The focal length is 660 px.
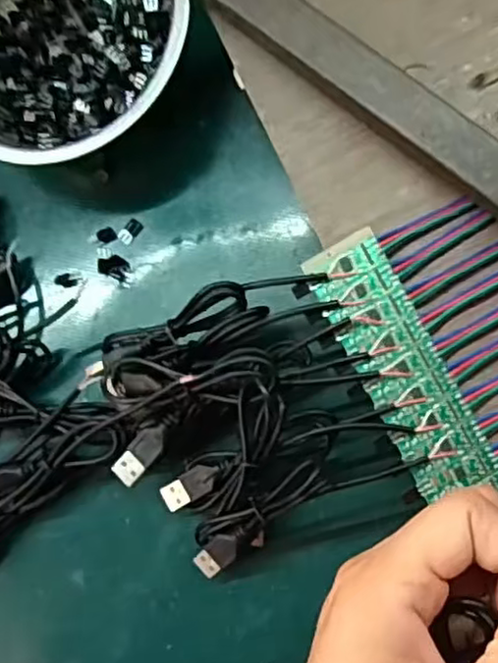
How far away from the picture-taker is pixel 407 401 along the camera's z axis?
0.857 feet

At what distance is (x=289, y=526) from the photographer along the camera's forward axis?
0.976 feet

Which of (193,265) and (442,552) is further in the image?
(193,265)

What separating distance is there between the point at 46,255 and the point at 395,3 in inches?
7.84

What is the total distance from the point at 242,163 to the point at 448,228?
111 mm

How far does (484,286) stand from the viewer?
261 mm

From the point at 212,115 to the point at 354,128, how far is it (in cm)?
8.1

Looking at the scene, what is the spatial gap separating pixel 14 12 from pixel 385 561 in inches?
12.72

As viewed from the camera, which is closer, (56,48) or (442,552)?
(442,552)

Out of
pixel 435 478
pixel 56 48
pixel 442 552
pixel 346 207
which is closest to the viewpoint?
pixel 442 552

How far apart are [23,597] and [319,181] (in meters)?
0.241

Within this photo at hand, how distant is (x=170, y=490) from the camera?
302 mm

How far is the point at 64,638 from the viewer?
1.033 ft

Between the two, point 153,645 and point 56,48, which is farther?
point 56,48

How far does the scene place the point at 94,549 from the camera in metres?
0.320

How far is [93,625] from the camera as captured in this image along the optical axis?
0.313 metres

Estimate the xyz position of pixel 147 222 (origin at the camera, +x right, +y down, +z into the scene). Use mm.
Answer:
(-47, -50, 342)

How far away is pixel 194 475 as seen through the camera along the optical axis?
0.982 feet

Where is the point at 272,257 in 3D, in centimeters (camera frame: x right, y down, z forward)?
(1.2, -3.3, 32.1)

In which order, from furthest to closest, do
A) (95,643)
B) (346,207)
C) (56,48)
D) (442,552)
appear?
1. (56,48)
2. (95,643)
3. (346,207)
4. (442,552)

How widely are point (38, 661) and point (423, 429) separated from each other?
221mm

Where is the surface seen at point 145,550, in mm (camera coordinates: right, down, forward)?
(-49, 105, 312)

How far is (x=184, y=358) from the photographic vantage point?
30.2cm
